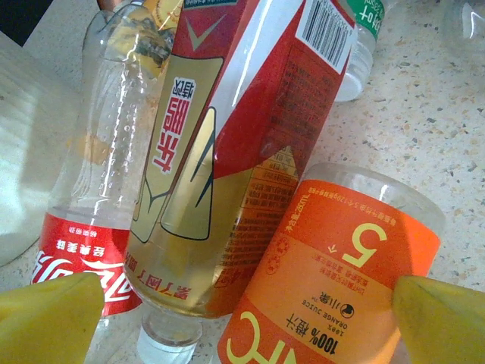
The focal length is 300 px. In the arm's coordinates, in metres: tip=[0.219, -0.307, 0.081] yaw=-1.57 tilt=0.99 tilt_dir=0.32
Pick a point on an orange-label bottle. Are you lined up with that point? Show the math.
Orange-label bottle: at (333, 288)
Going straight down, the gripper lands at: (261, 293)
Error right in the picture ≈ 0.025 m
Error up in the picture ≈ 0.000 m
Picture right, in the arm's axes = (cos(yaw), sin(yaw)) = (cos(-1.57), sin(-1.57)) = (0.001, -1.000)
Picture up, in the arm's axes = (-sin(yaw), cos(yaw)) = (1.000, 0.001)
Move = error right × picture right + error up × picture up = 0.025 × (0.001, -1.000) + 0.000 × (1.000, 0.001) = (0.000, -0.025) m
Target = tip + move = (0.219, -0.307) + (0.000, -0.025) = (0.219, -0.332) m
Length of the move = √(0.000² + (-0.025)²) = 0.025 m
Lined up (within 0.02 m)? 0.025 ≥ 0.02, so no
